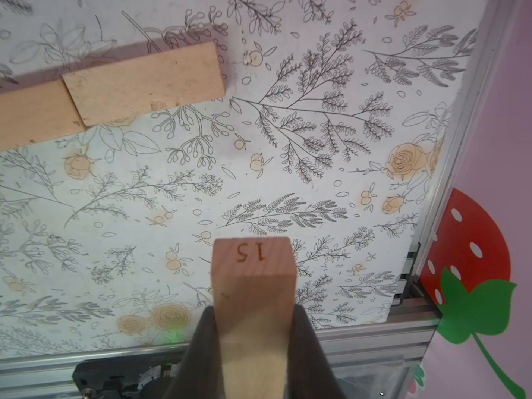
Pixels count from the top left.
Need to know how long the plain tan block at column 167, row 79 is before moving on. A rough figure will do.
It's about 0.09 metres long.

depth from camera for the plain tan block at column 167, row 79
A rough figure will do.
It's roughly 0.15 metres from the lens.

